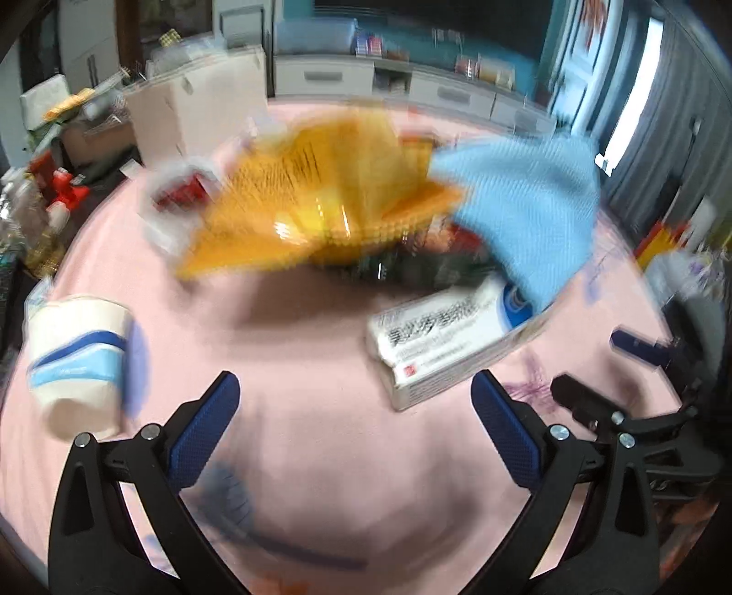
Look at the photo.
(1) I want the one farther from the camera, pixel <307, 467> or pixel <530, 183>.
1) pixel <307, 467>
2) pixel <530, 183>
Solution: 2)
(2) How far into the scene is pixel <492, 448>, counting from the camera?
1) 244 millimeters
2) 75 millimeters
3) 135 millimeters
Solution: 3)
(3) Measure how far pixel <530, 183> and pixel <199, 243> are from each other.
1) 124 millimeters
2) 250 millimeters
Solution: 2)
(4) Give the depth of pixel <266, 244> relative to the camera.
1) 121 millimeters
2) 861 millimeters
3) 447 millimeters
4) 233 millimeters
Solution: 1)
